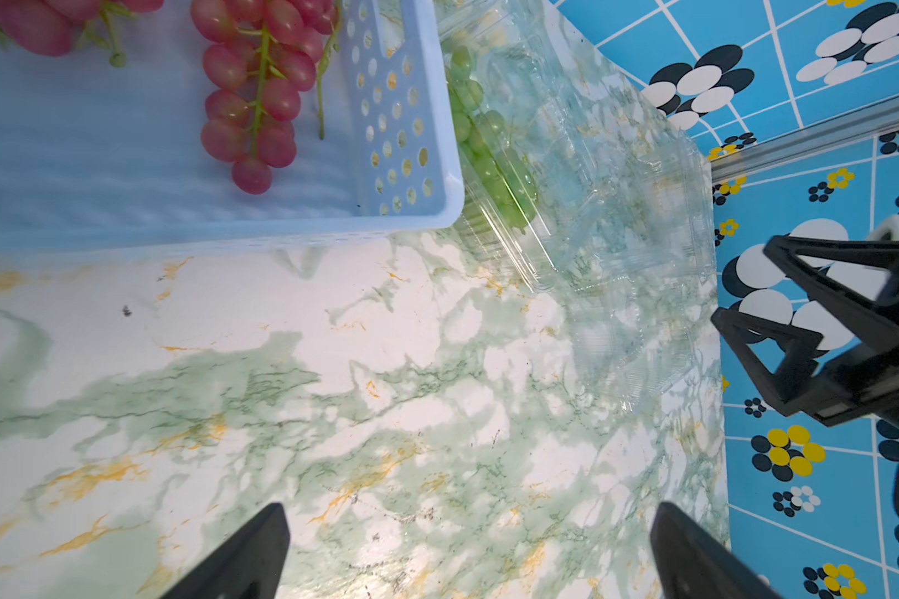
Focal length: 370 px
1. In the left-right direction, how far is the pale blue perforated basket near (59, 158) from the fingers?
17.3 centimetres to the left
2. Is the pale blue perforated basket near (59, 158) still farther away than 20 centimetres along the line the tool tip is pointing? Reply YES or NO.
NO
